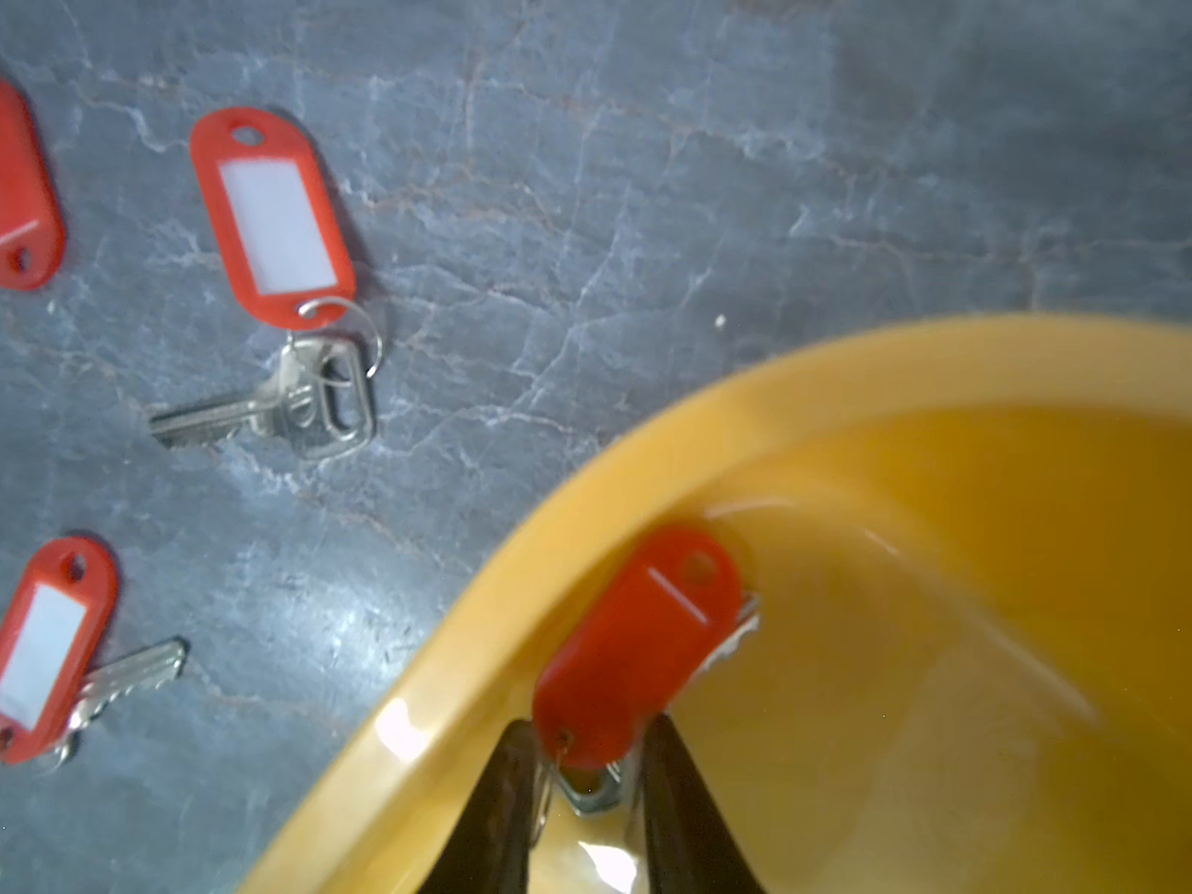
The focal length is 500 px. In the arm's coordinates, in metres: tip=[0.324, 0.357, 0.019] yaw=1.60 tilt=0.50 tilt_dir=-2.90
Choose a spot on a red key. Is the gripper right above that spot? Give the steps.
Red key: at (257, 169)
Spot straight below the gripper: (591, 729)
Offset right in the picture ≈ -0.070 m
Offset up in the picture ≈ 0.103 m
Picture right, in the arm's axes = (cos(yaw), sin(yaw)) = (cos(1.60), sin(1.60)) = (-0.029, 1.000)
Picture up, in the arm's axes = (-sin(yaw), cos(yaw)) = (-1.000, -0.029)
Move = offset right × picture right + offset up × picture up = -0.070 × (-0.029, 1.000) + 0.103 × (-1.000, -0.029) = (-0.101, -0.073) m
Target = tip + move = (0.324, 0.357) + (-0.101, -0.073) = (0.223, 0.284) m
Distance to move = √((-0.101)² + (-0.073)²) = 0.125 m
Lined up (within 0.02 m)? 0.125 ≥ 0.02, so no
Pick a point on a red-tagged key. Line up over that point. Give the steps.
Red-tagged key: at (59, 612)
Spot straight below the gripper: (591, 729)
Offset right in the picture ≈ -0.122 m
Offset up in the picture ≈ 0.015 m
Picture right, in the arm's axes = (cos(yaw), sin(yaw)) = (cos(1.60), sin(1.60)) = (-0.029, 1.000)
Picture up, in the arm's axes = (-sin(yaw), cos(yaw)) = (-1.000, -0.029)
Move = offset right × picture right + offset up × picture up = -0.122 × (-0.029, 1.000) + 0.015 × (-1.000, -0.029) = (-0.011, -0.122) m
Target = tip + move = (0.324, 0.357) + (-0.011, -0.122) = (0.313, 0.235) m
Distance to move = √((-0.011)² + (-0.122)²) = 0.122 m
Lined up before the move (within 0.02 m)? 0.122 ≥ 0.02, so no
